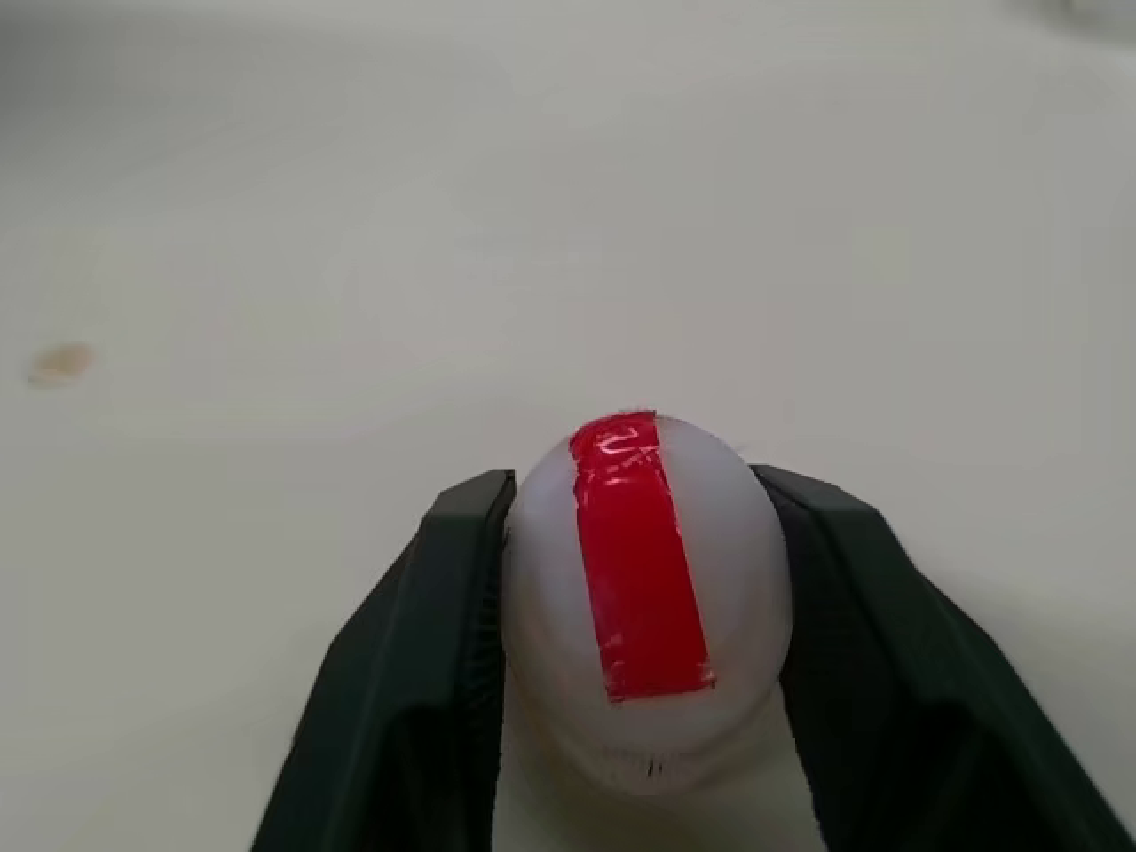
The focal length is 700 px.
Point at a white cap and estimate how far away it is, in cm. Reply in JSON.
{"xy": [648, 586], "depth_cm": 7.1}
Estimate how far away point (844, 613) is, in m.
0.067
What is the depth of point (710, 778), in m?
0.080
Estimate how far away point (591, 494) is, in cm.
7.6
